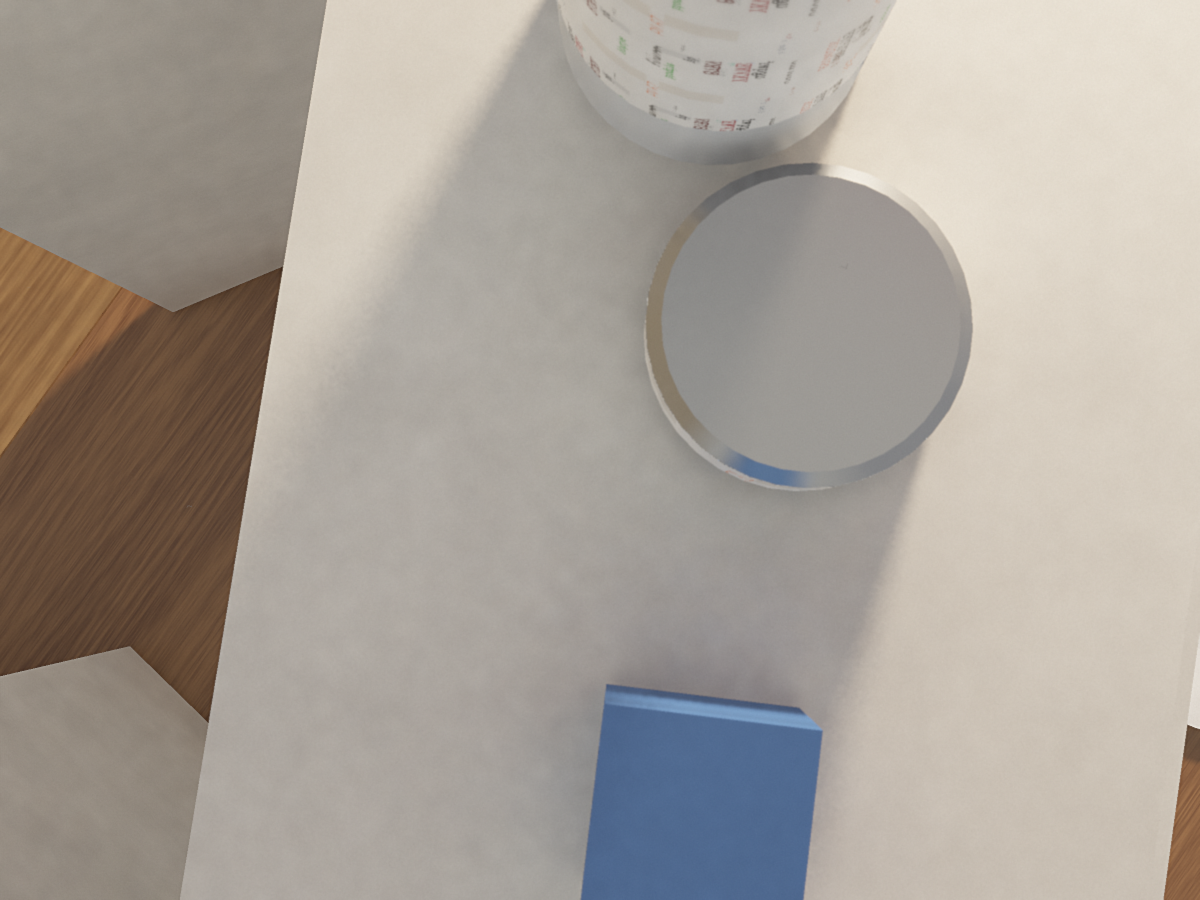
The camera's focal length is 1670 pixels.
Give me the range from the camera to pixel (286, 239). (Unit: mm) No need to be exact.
About 1015 mm.

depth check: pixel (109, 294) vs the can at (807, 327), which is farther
Pixel (109, 294) sits farther back.

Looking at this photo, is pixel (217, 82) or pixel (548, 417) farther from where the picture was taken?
Looks like pixel (217, 82).

